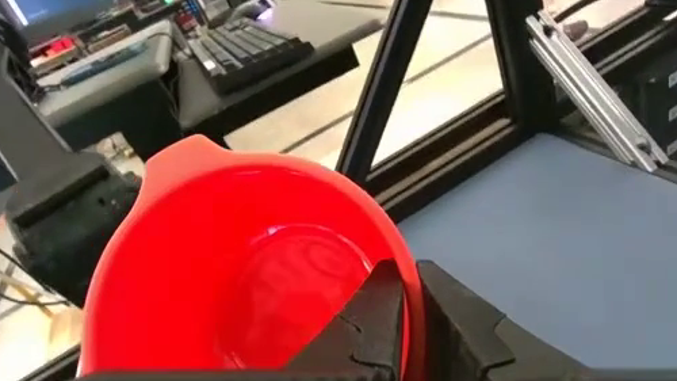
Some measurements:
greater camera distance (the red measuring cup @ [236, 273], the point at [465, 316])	The red measuring cup @ [236, 273]
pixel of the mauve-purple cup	No mauve-purple cup in view
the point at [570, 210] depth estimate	0.307 metres
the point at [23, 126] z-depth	0.345 metres
